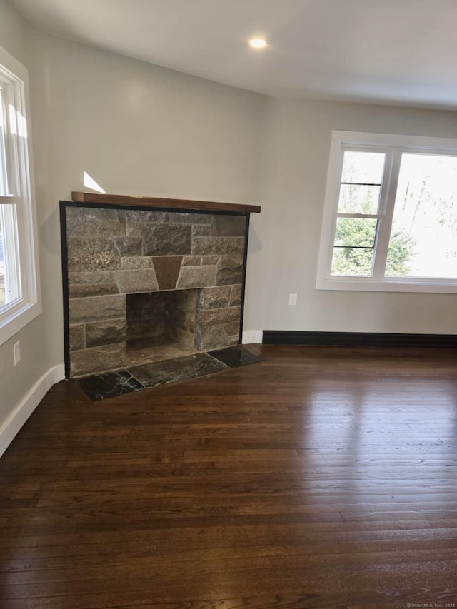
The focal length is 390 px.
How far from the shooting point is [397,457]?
7.30ft

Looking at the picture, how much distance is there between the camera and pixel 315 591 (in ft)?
4.57

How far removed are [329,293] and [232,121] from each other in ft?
6.24

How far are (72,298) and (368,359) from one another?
108 inches

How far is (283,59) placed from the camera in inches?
103

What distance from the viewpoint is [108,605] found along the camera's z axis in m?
1.30

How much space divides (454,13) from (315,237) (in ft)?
6.97

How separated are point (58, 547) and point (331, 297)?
10.6ft

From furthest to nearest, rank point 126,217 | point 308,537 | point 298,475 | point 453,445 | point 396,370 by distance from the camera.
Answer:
point 396,370 > point 126,217 > point 453,445 > point 298,475 > point 308,537

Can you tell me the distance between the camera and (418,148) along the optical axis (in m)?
3.81

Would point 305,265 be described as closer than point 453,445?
No

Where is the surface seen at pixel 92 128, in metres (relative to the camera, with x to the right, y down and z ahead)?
(-0.95, -1.23, 2.73)

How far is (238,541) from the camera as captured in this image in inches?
62.4

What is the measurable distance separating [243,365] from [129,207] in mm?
1615

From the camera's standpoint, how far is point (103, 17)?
216cm

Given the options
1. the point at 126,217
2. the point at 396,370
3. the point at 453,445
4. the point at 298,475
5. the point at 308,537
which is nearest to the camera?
the point at 308,537

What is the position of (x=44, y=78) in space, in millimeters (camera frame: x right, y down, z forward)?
(-1168, -1434, 2477)

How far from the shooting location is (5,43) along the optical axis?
6.72ft

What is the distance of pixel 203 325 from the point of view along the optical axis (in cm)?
362

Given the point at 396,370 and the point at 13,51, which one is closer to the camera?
the point at 13,51

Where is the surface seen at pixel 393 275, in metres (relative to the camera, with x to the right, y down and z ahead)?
(1.73, -0.30, 4.09)

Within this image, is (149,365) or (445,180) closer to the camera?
(149,365)

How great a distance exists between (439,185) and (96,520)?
13.6ft
